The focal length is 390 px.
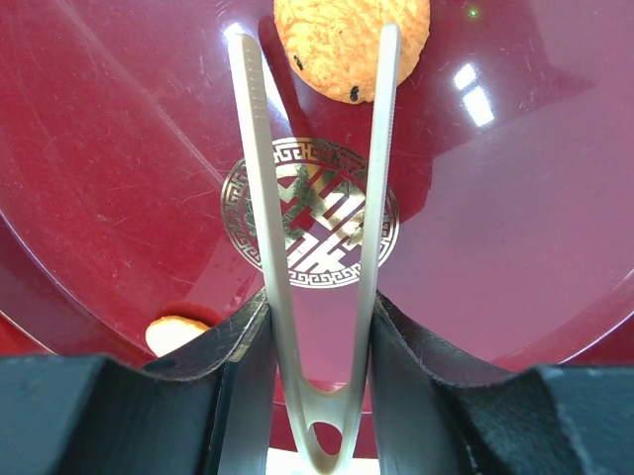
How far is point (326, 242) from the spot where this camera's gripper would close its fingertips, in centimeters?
2.0

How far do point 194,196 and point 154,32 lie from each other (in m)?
0.058

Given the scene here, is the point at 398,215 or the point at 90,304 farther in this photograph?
the point at 90,304

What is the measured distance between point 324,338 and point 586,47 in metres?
0.159

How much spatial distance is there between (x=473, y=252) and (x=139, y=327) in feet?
0.579

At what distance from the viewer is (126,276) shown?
0.189 metres

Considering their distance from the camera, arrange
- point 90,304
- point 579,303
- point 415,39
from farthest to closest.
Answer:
point 90,304, point 579,303, point 415,39

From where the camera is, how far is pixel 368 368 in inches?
4.78

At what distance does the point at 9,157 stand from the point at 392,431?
0.174m

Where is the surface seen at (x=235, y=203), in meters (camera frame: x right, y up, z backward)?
(-0.035, 0.016, -0.153)

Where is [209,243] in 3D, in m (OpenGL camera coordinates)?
(-0.050, 0.000, -0.168)

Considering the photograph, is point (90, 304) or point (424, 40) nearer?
point (424, 40)

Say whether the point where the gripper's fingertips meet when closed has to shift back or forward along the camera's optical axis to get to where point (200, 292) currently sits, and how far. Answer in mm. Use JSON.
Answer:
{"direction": "forward", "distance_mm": 39}

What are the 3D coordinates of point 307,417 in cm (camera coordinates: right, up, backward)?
(-0.6, -5.9, -13.2)

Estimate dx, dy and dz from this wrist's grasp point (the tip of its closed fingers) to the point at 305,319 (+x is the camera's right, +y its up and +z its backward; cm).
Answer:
(-0.8, -2.0, -4.6)

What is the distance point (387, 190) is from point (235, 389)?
0.091 m

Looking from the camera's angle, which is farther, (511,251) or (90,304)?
(90,304)

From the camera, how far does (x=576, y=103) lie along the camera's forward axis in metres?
0.115

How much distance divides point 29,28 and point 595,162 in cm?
18.6

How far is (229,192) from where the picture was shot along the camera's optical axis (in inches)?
5.90

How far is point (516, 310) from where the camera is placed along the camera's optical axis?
0.170m

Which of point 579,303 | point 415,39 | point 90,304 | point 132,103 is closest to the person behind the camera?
point 415,39

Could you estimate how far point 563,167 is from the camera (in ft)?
0.418

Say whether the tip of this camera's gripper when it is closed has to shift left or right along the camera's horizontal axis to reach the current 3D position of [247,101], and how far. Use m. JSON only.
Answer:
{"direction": "left", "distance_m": 0.021}

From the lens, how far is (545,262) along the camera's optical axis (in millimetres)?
152

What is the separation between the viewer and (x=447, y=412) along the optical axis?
5.1cm

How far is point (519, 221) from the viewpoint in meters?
0.142
